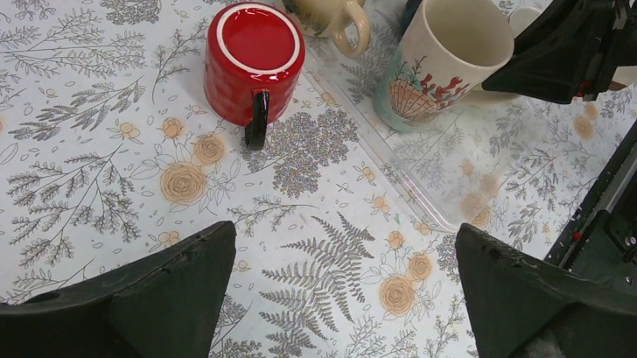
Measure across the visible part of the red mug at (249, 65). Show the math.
Actual size ≈ 11.0 cm
Edges: (231, 120), (269, 6)
Apparent size = √((269 - 231)² + (120 - 6)²) = 120 px
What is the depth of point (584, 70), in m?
0.31
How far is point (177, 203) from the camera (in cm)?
34.0
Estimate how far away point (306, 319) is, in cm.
35.2
